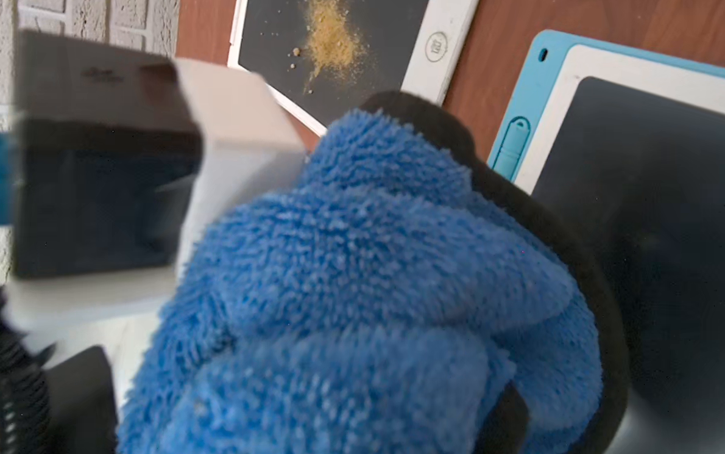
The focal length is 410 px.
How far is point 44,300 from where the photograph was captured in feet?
0.26

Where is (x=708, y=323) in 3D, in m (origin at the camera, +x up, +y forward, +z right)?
(-0.027, 0.125, 0.106)

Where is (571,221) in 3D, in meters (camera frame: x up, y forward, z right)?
(0.002, 0.154, 0.079)

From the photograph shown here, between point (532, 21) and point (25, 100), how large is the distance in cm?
16.5

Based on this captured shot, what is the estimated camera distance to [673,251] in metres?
0.13

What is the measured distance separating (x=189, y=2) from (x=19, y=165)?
465 millimetres

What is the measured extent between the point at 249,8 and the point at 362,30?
0.15m

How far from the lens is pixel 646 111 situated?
0.13 m

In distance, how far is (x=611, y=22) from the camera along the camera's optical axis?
5.43 inches

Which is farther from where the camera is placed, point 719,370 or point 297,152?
point 719,370

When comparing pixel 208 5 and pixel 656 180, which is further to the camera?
pixel 208 5

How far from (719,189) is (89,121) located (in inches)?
6.35

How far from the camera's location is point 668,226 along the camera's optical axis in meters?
0.13

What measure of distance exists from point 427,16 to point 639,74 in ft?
0.33

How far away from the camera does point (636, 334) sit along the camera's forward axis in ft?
0.46

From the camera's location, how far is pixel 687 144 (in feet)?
0.41

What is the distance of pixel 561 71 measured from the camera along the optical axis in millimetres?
152

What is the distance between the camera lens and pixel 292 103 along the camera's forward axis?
11.67 inches

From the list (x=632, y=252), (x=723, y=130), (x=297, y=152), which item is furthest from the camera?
(x=632, y=252)

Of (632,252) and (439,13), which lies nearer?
(632,252)

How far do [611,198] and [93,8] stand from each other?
622 millimetres

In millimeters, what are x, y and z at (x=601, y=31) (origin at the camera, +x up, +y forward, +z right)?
(66, 141, 86)

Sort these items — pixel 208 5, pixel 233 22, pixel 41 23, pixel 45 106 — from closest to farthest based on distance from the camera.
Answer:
pixel 45 106, pixel 233 22, pixel 208 5, pixel 41 23
